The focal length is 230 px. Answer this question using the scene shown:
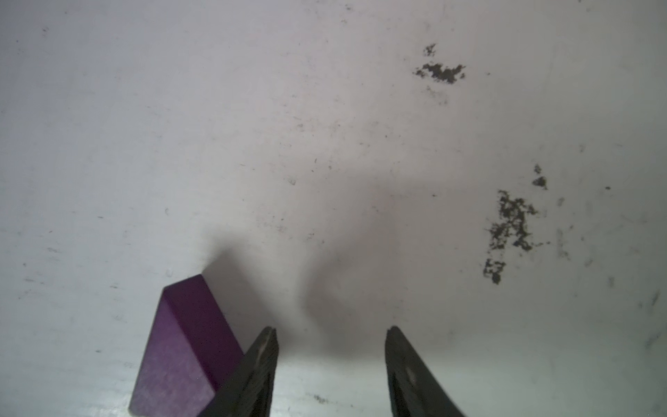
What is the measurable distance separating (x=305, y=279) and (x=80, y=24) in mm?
171

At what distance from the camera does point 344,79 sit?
131 mm

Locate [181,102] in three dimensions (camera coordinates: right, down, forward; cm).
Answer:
(-7.8, -5.0, 12.1)

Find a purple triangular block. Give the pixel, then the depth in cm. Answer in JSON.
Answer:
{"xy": [184, 343], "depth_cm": 8.6}

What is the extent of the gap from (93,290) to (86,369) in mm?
32

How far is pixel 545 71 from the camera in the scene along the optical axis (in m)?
0.143

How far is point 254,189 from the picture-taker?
0.120 metres

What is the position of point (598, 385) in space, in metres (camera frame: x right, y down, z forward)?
(0.143, 0.089, 0.125)

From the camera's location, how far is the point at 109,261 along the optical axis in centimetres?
11.1

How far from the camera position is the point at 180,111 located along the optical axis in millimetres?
121

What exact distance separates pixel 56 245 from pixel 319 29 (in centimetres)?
16.7

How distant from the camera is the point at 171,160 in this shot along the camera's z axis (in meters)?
0.118

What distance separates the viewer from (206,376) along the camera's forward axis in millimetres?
85

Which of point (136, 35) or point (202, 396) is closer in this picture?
point (202, 396)

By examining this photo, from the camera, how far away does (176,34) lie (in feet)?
0.411

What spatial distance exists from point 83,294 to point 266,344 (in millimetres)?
97

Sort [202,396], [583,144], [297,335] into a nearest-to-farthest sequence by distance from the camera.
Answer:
[202,396] → [297,335] → [583,144]
